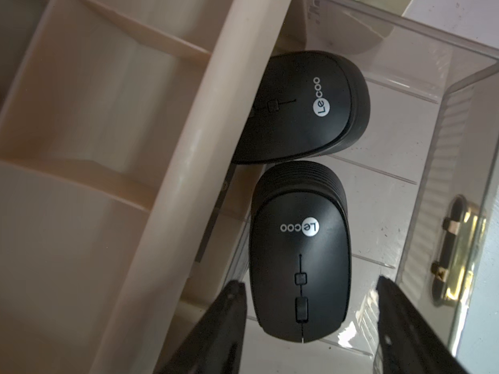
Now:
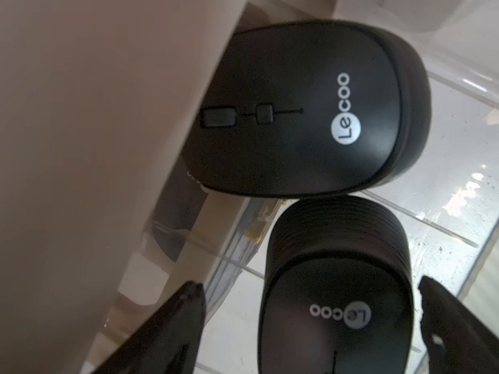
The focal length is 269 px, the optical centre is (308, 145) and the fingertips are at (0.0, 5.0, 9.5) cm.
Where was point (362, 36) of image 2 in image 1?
[319, 57]
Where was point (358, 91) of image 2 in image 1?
[325, 86]
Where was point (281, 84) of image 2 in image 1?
[281, 87]
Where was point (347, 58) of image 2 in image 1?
[311, 68]
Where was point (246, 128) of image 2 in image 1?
[262, 116]
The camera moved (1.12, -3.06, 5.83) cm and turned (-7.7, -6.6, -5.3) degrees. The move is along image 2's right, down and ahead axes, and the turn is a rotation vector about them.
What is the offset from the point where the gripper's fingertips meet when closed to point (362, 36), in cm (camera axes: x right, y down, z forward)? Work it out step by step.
In image 1: (319, 57)
Lens distortion: small, but non-square pixels can throw off triangulation
Depth by eye: about 8.8 cm
Right of the camera: about 1.8 cm
Down from the camera: about -3.3 cm
From the fingertips = (right, down, depth) - fingertips = (1.8, -3.3, 8.8) - (0.0, 5.0, 9.5) = (1.8, -8.3, -0.7) cm
Between the fingers? no
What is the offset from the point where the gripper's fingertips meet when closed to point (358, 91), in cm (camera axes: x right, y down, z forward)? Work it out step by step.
In image 1: (325, 86)
Lens distortion: small, but non-square pixels can throw off triangulation
Depth by eye: about 8.8 cm
Right of the camera: about 1.6 cm
Down from the camera: about -1.6 cm
From the fingertips = (right, down, depth) - fingertips = (1.6, -1.6, 8.8) - (0.0, 5.0, 9.5) = (1.6, -6.6, -0.7) cm
Between the fingers? no
